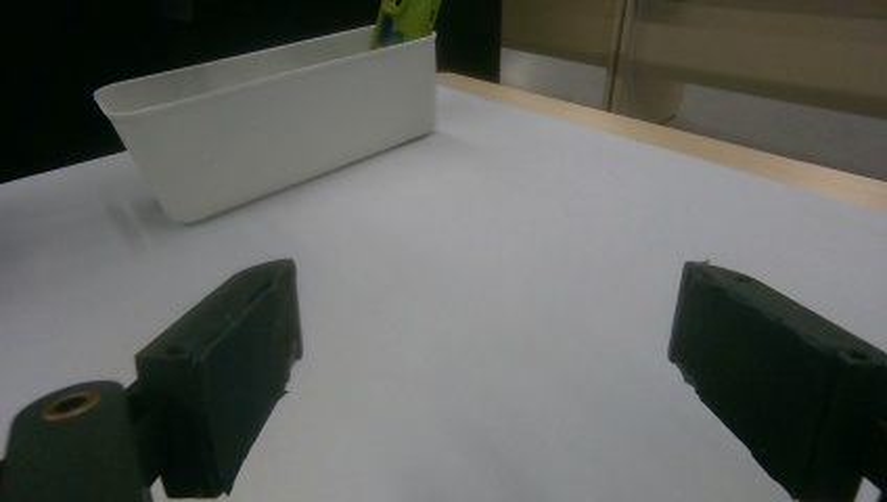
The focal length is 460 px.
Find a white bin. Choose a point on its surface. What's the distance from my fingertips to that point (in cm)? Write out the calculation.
Where the fingertips would meet: at (479, 276), depth ≈ 11.2 cm
White bin: at (235, 126), depth ≈ 33.9 cm
Ahead = object depth − fingertip depth = 33.9 − 11.2 = 22.7 cm
Right of the fingertips ≈ -16.4 cm
Down from the fingertips ≈ -9.9 cm
Straight-line distance = √(ahead² + right² + down²) = √(22.7² + (-16.4)² + (-9.9)²) = 29.7 cm
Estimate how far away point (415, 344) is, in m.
0.248
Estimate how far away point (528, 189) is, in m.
0.371
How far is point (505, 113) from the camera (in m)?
0.503
